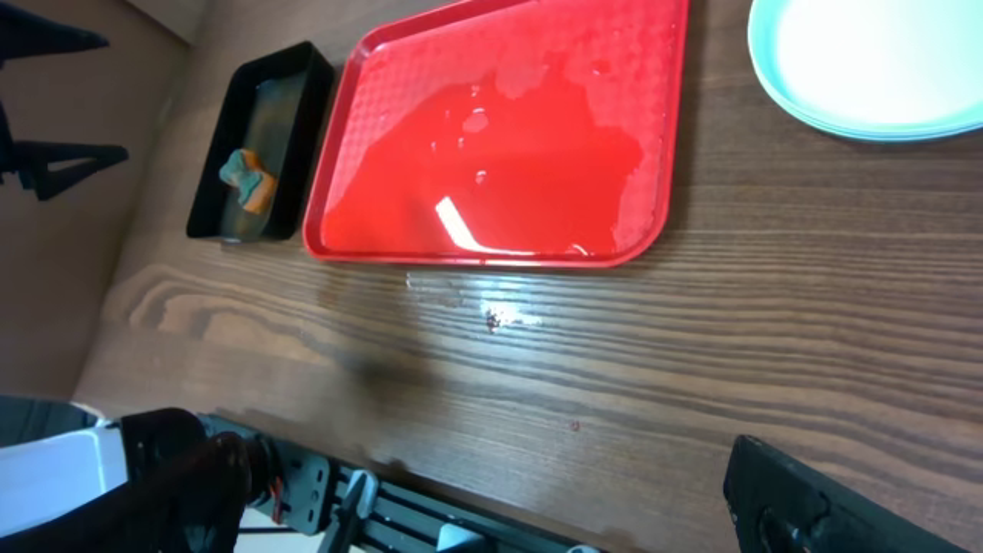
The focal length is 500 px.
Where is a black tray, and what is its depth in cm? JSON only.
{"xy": [274, 106], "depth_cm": 70.3}
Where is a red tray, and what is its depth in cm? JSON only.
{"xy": [496, 162], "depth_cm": 47.2}
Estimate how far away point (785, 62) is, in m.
0.349
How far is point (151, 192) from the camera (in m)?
0.846
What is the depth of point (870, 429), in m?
0.283
